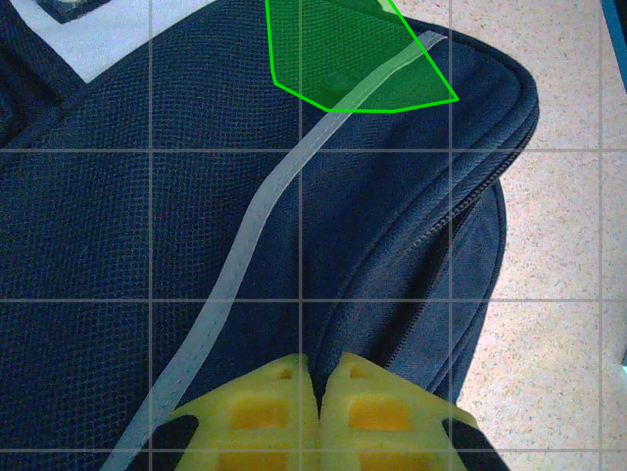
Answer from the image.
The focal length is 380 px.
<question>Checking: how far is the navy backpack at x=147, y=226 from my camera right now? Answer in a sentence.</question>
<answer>From the look of it, the navy backpack at x=147, y=226 is 0.135 m from the camera.</answer>
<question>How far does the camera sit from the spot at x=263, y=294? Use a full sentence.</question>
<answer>The camera's distance to the spot at x=263, y=294 comes out to 0.124 m.</answer>
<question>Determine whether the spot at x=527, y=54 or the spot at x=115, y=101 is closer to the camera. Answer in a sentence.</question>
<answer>Of the spot at x=527, y=54 and the spot at x=115, y=101, the one in front from the camera's view is the spot at x=115, y=101.</answer>
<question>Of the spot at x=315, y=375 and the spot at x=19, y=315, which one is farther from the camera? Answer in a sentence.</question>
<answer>From the camera's viewpoint, the farther of the spot at x=19, y=315 and the spot at x=315, y=375 is the spot at x=19, y=315.</answer>
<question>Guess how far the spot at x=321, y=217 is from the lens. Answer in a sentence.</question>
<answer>The spot at x=321, y=217 lies at roughly 0.123 m from the camera.</answer>
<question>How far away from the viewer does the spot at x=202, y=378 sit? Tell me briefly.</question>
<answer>The depth of the spot at x=202, y=378 is 0.121 m.</answer>
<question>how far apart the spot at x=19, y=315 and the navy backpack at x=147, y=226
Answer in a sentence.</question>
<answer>The direct distance between the spot at x=19, y=315 and the navy backpack at x=147, y=226 works out to 0.048 m.</answer>
